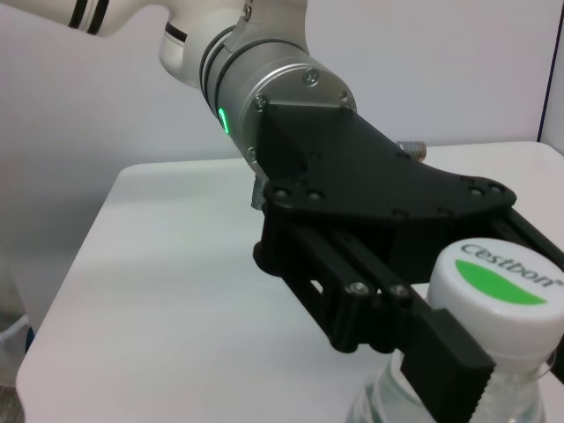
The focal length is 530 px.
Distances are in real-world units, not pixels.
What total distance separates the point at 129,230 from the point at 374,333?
19.79 inches

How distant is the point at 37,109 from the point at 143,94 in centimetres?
13.6

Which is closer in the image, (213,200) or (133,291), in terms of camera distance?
(133,291)

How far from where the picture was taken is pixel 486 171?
2.276ft

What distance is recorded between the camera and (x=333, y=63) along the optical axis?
0.690 meters

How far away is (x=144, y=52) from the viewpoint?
666mm

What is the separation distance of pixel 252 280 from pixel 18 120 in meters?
0.412

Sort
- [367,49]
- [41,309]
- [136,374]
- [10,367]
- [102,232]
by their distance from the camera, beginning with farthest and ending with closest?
[10,367], [41,309], [367,49], [102,232], [136,374]

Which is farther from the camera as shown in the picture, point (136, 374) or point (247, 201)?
point (247, 201)

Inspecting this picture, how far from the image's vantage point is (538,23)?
67.8 centimetres

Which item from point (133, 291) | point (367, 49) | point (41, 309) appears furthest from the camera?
point (41, 309)

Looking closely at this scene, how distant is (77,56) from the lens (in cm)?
66.2

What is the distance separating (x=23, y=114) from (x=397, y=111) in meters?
0.492

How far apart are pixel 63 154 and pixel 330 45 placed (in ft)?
1.261

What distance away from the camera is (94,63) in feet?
2.189

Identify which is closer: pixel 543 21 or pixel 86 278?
pixel 86 278

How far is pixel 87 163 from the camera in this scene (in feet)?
2.416

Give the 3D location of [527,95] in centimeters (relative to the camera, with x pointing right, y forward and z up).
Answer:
(32.3, 72.7, 15.9)

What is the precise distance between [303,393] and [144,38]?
0.475 meters

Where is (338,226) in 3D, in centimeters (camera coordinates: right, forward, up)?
(1.5, 15.8, -0.4)

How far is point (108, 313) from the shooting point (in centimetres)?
47.4

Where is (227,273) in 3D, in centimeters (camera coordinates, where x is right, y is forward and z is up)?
(-5.8, 52.0, -5.9)

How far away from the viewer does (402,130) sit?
2.444ft
